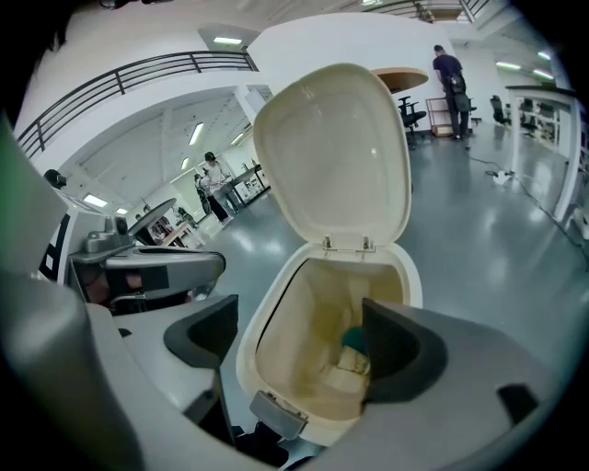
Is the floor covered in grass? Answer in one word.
No
how far away is the open trash bin @ [411, 281] from the camera in this shot
13.7 centimetres
I need the actual distance from the spot at [271, 298] to the open trash bin @ [411, 281], not the on-screen one.
20.2 centimetres
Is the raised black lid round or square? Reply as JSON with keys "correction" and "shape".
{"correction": "The raised lid is cream, not black", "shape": "neither; an oblong with rounded corners"}
Please verify whether the lens is less than 69 centimetres from the spot at [409, 133].
nope
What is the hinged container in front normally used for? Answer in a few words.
Holding trash
